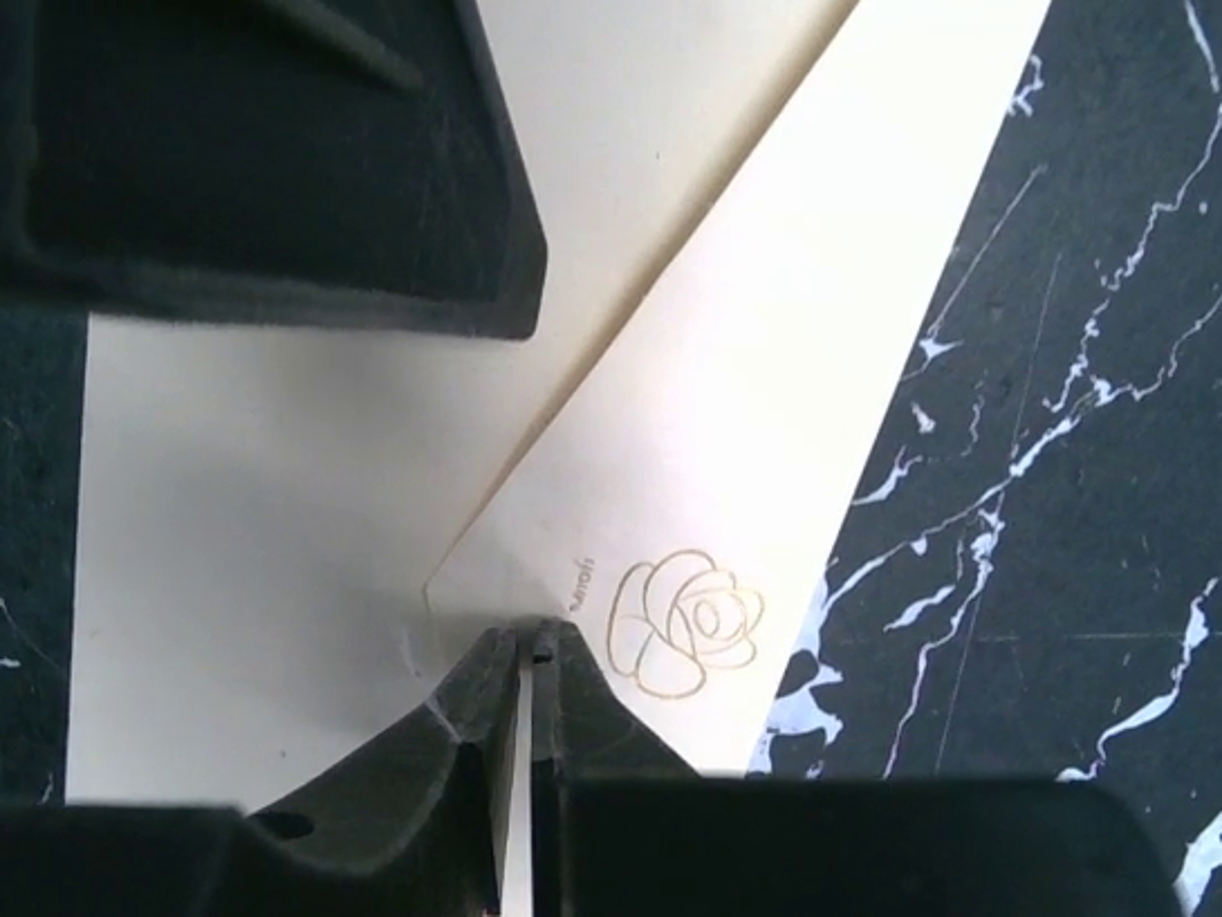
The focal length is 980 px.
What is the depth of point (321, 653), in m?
0.15
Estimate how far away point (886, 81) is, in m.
0.12
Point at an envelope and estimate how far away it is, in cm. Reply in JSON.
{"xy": [651, 530], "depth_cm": 14.5}
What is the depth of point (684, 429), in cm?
13.9
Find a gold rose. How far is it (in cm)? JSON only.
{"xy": [684, 617], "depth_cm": 15.2}
